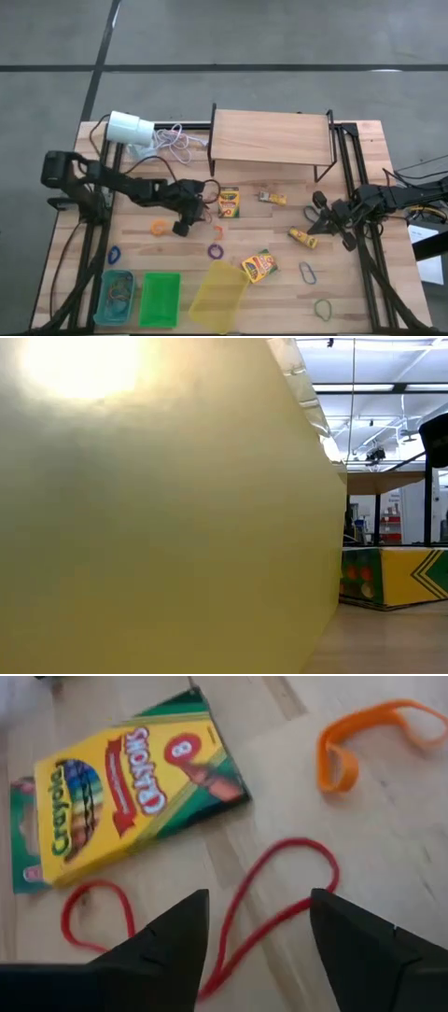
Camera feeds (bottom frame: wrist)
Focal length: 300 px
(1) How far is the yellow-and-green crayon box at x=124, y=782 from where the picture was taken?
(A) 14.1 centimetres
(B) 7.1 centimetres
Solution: A
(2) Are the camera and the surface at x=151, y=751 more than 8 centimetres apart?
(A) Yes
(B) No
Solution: A
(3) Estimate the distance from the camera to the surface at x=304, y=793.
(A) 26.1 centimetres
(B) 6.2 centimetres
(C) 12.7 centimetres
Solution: C
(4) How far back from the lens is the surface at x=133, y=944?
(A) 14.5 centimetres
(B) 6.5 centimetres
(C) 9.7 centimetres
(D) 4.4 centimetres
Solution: B
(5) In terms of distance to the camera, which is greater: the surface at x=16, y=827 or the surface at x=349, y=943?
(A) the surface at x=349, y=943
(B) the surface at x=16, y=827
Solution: B
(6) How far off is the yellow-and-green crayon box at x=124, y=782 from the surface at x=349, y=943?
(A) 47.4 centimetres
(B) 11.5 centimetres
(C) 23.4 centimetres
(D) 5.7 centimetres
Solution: B
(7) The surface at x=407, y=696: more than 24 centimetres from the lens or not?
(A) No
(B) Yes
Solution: A
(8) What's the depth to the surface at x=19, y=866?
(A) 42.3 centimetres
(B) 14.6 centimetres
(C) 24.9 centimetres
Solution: B
